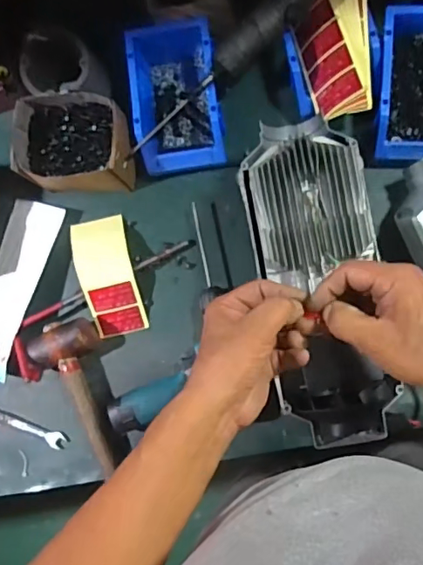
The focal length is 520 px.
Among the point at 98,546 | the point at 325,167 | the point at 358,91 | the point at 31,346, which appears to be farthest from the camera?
the point at 31,346

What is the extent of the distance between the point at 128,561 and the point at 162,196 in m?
0.532

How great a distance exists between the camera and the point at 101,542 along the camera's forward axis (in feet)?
1.137

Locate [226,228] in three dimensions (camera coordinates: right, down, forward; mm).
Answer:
(22, -77, 758)

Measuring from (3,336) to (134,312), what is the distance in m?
0.196

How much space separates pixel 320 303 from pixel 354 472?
0.134m

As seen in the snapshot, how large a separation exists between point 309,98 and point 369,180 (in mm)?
137

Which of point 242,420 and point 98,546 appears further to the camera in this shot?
point 242,420

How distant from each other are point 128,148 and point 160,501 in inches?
19.89

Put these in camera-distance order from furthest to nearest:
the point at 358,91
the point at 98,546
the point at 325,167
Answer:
the point at 358,91, the point at 325,167, the point at 98,546

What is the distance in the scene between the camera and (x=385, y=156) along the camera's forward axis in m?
0.693

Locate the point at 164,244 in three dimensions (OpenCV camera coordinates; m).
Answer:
(-0.067, -0.055, 0.770)

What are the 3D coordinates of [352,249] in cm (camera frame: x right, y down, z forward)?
(15.0, -3.5, 54.5)

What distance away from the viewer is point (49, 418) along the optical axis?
2.519 feet

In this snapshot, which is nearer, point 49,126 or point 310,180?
point 310,180

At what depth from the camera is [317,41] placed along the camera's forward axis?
2.336ft

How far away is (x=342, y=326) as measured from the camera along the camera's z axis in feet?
1.283

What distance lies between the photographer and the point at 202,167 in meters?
0.756

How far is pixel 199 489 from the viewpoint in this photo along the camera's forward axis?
1.281ft

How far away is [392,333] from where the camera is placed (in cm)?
37.1

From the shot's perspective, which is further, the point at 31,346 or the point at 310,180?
the point at 31,346

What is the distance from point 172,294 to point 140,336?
77mm

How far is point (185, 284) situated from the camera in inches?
29.88
